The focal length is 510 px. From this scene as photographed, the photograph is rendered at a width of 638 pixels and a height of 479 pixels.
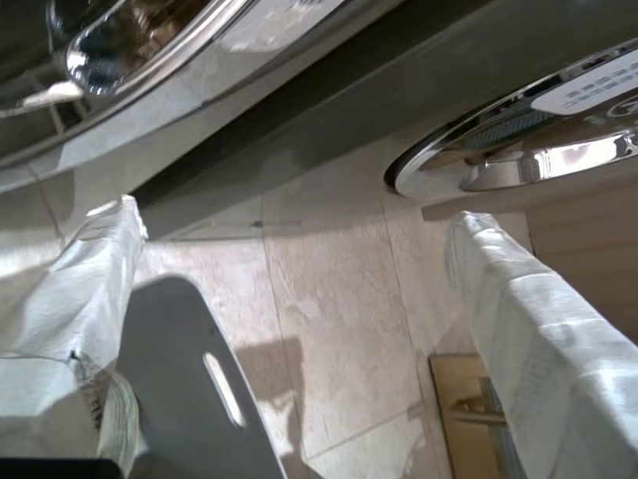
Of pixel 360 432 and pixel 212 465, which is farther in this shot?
pixel 360 432

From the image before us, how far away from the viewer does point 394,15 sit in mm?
311

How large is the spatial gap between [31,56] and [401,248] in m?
0.999

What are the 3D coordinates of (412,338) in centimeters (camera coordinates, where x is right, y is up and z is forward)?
(19.2, -21.0, 109.5)

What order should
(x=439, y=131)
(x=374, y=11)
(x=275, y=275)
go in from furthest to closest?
(x=275, y=275) → (x=439, y=131) → (x=374, y=11)

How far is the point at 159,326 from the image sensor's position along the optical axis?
0.504m

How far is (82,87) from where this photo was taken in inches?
7.91

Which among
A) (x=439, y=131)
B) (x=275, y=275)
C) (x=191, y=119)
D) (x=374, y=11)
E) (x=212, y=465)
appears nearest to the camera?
(x=374, y=11)

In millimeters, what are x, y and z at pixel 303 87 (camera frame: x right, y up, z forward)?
(-13, 113, 378)

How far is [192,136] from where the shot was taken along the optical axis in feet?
1.132

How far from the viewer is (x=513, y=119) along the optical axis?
1.331 feet

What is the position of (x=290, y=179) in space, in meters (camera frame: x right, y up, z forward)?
(-0.029, 0.057, 0.483)

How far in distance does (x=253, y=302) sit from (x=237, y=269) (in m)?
0.062

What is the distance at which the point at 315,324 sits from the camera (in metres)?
0.922

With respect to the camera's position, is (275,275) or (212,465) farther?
(275,275)

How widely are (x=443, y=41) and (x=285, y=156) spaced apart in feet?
0.570

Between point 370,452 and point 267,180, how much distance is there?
664 mm

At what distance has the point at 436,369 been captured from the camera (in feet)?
3.619

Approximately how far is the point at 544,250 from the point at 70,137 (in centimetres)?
145.5

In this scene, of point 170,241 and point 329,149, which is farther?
point 170,241

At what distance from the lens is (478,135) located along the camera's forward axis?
1.435 ft

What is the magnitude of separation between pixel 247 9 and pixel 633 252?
1.400 meters

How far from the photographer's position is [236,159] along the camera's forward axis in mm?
467
